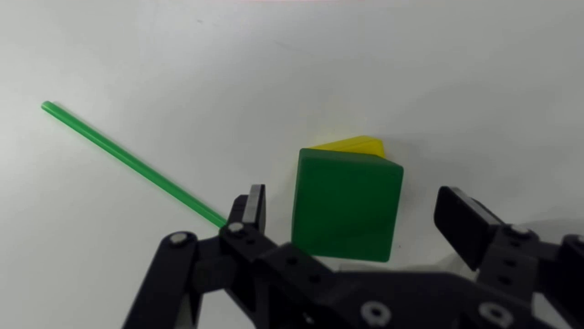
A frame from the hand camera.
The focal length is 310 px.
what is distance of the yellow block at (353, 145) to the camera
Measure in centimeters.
About 21.5 centimeters.
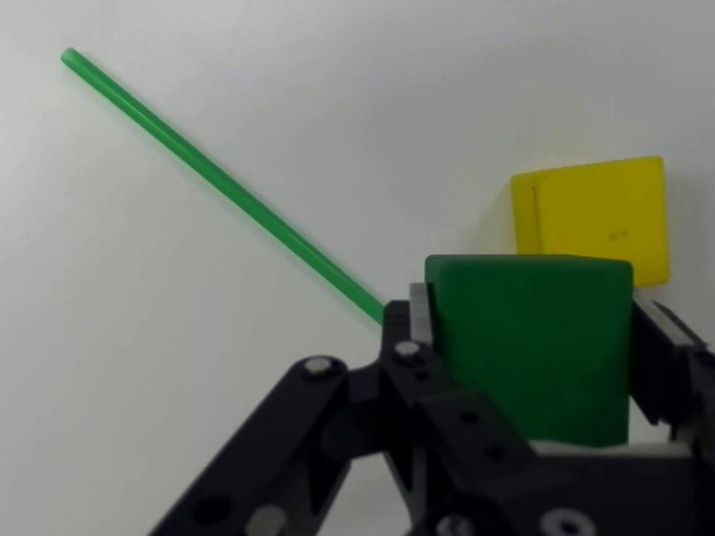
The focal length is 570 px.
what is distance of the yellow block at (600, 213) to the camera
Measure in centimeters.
About 20.8 centimeters.
